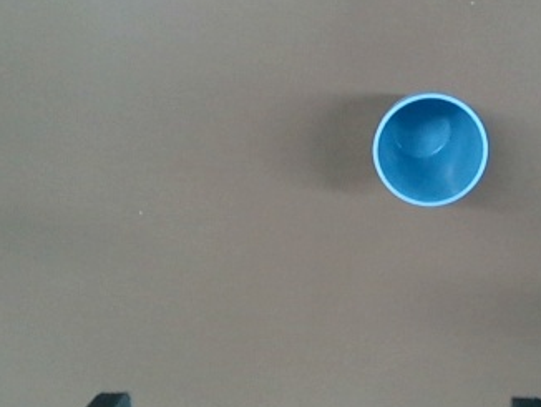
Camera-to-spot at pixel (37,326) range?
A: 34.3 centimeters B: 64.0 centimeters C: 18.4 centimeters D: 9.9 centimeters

B

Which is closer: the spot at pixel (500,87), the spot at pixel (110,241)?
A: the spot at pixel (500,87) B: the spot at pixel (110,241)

A

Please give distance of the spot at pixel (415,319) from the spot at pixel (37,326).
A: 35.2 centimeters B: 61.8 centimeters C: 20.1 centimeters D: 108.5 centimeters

A

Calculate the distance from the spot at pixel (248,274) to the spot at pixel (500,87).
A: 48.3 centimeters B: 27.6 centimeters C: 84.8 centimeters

B

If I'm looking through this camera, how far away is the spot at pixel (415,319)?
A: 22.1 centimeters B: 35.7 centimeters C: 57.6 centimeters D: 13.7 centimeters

C

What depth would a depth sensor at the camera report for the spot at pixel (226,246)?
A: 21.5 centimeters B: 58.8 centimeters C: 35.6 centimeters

B

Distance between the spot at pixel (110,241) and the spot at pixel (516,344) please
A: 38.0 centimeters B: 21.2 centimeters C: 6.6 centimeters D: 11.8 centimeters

A

